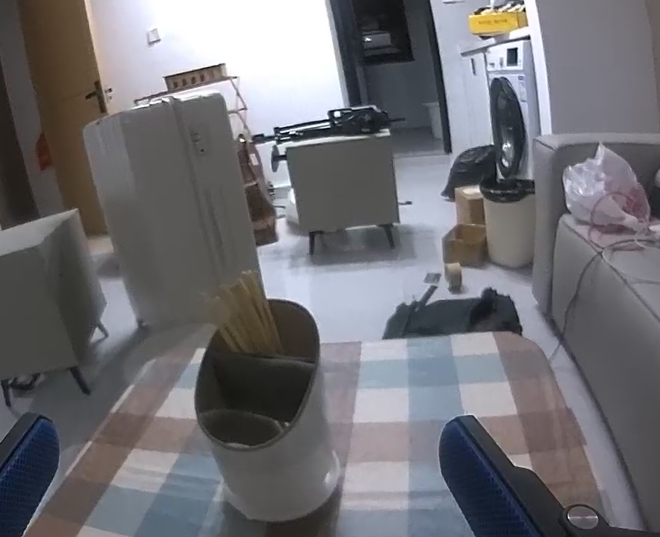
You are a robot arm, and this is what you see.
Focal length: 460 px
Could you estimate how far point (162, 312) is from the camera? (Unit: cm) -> 118.4
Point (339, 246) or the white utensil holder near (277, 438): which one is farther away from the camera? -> point (339, 246)
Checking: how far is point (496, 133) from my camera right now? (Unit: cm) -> 210.1
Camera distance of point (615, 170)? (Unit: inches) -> 37.1
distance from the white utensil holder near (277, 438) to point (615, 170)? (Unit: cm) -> 102.8
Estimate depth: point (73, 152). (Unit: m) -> 2.738
